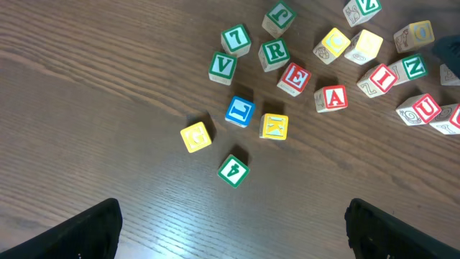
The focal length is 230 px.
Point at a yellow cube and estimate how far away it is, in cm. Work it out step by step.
Location: (195, 136)
Edge pixels: (191, 126), (201, 148)
Apparent size = sqrt((201 - 191)**2 + (148 - 126)**2) = 24 px
Actual size ~ 3.0 cm
Depth = focal length * actual size / apparent size = 230 * 3.0 / 24 = 28.8 cm
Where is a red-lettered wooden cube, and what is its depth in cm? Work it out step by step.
Location: (295, 79)
Edge pixels: (287, 92), (301, 67)
Apparent size = sqrt((301 - 287)**2 + (92 - 67)**2) = 29 px
Actual size ~ 3.6 cm
Depth = focal length * actual size / apparent size = 230 * 3.6 / 29 = 28.6 cm
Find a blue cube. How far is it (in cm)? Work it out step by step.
Location: (240, 111)
Edge pixels: (235, 124), (245, 100)
Apparent size = sqrt((245 - 235)**2 + (124 - 100)**2) = 26 px
Actual size ~ 3.2 cm
Depth = focal length * actual size / apparent size = 230 * 3.2 / 26 = 28.3 cm
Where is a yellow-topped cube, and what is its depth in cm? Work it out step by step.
Location: (361, 51)
Edge pixels: (350, 41), (377, 54)
Apparent size = sqrt((377 - 350)**2 + (54 - 41)**2) = 30 px
Actual size ~ 3.8 cm
Depth = focal length * actual size / apparent size = 230 * 3.8 / 30 = 29.1 cm
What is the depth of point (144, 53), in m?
0.321
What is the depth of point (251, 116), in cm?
32.1
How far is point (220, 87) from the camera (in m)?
0.322
